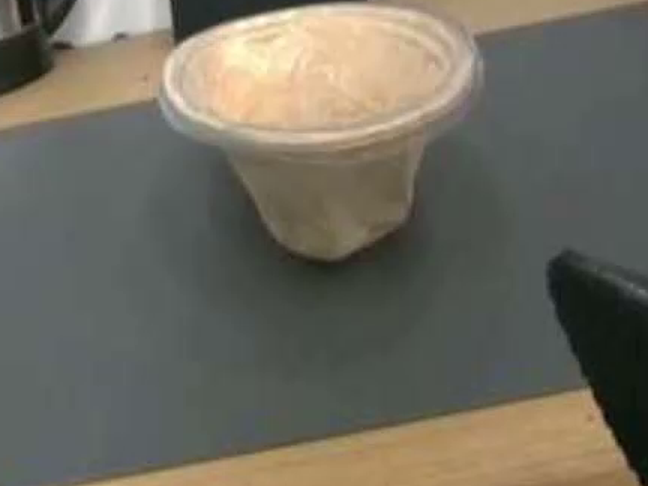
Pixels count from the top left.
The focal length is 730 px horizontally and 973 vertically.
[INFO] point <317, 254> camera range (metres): 0.36
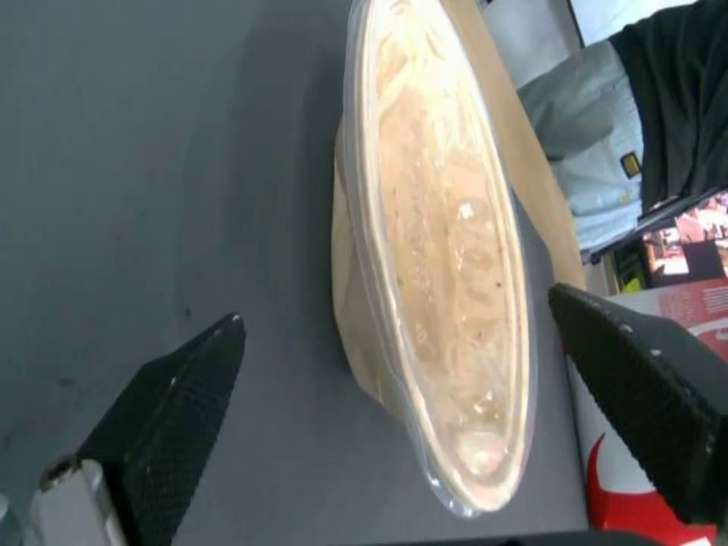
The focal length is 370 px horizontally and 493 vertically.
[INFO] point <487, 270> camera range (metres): 0.23
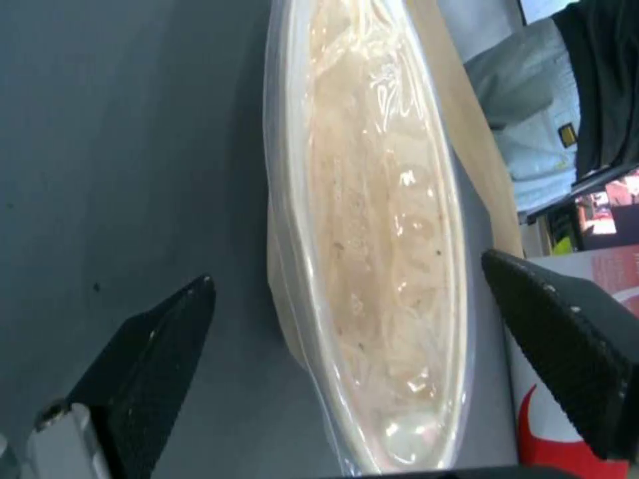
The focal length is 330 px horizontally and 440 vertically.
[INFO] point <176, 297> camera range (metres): 0.10
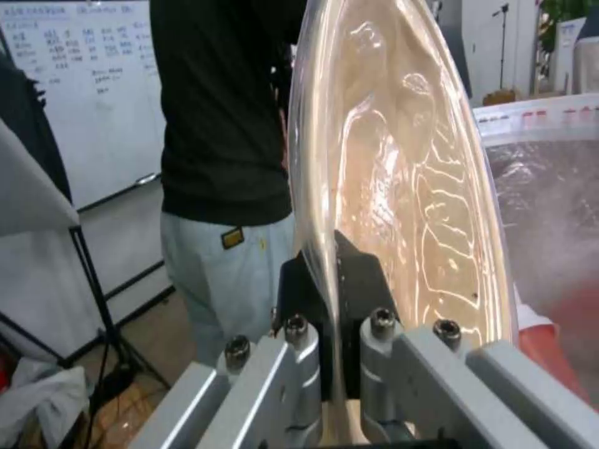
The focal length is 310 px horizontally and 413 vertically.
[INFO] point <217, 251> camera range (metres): 0.69
